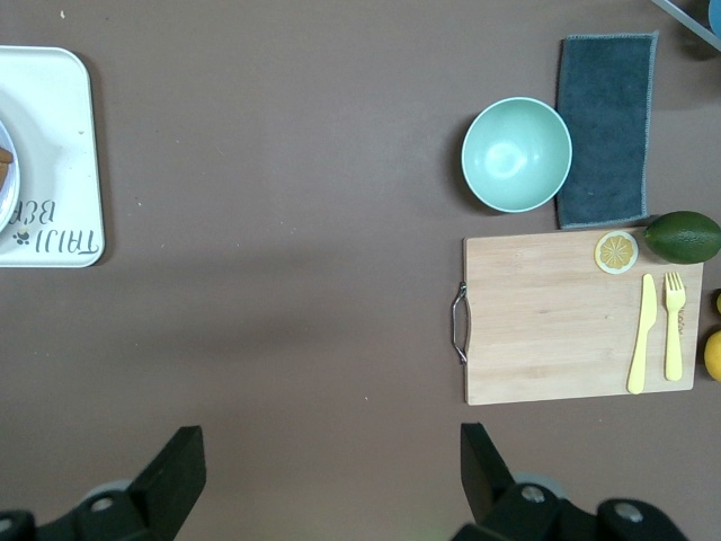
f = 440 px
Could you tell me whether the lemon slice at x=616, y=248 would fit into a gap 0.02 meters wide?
No.
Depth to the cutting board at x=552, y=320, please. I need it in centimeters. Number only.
59.1
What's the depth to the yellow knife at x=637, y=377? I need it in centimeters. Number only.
60.6
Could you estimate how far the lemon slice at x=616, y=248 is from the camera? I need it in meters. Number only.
0.574
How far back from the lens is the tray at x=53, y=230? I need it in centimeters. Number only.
55.8
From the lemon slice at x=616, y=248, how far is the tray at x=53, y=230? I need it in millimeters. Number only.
737
